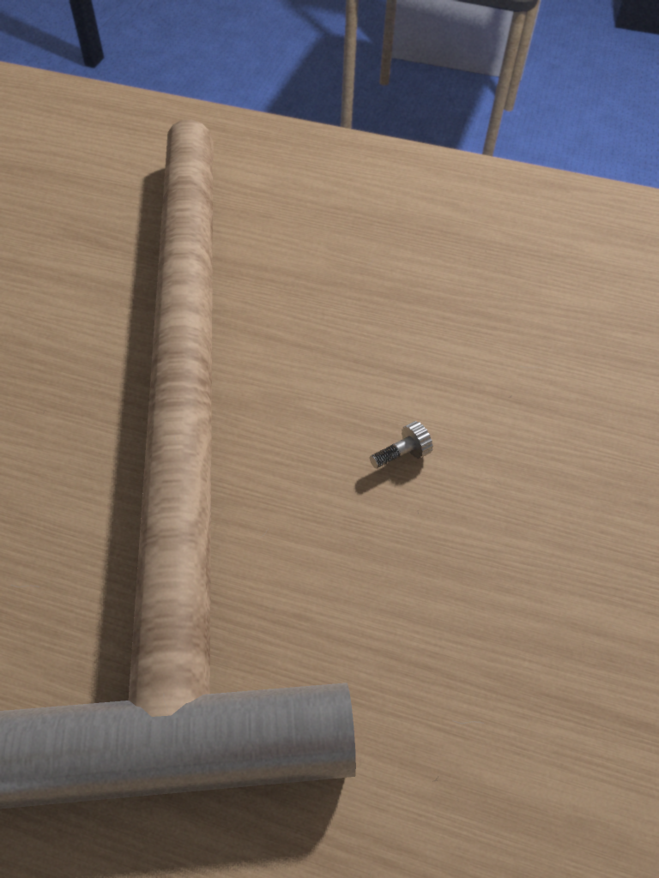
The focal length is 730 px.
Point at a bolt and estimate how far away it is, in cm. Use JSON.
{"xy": [408, 442], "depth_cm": 28.9}
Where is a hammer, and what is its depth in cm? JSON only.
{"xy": [174, 586], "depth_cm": 23.4}
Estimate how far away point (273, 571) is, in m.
0.27
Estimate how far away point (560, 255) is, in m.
0.37
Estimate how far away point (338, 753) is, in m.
0.21
